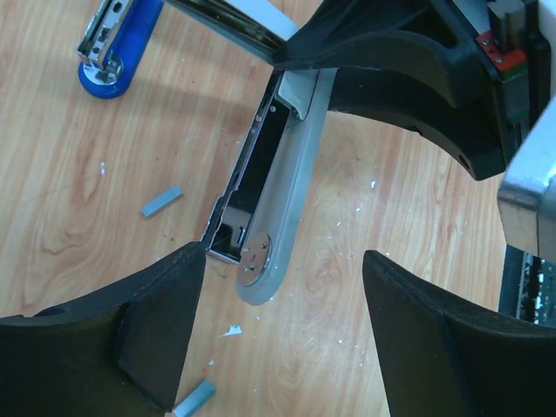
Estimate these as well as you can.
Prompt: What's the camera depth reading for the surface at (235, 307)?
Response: 26.4 cm

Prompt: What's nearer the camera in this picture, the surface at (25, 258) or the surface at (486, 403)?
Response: the surface at (486, 403)

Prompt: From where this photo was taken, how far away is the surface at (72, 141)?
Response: 25.6 cm

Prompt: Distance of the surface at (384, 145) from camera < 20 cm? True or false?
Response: false

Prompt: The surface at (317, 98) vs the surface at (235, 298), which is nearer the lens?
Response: the surface at (317, 98)

